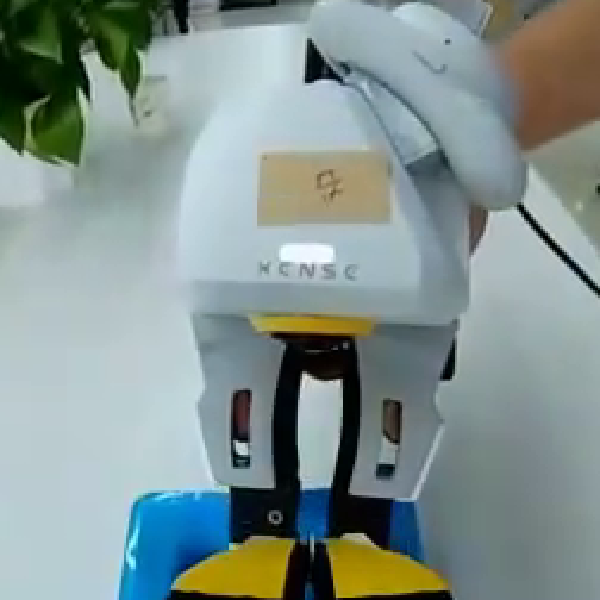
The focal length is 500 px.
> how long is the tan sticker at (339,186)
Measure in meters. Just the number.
0.025
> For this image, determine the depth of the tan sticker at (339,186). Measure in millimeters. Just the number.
94
